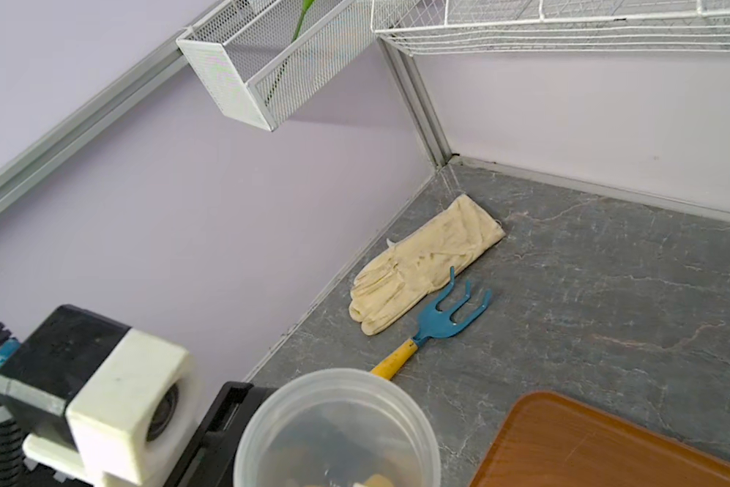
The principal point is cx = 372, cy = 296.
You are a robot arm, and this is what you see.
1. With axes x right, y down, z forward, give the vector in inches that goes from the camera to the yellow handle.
(0.7, 3.5, 24.8)
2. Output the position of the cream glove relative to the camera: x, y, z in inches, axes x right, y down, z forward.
(4.5, -2.9, 28.9)
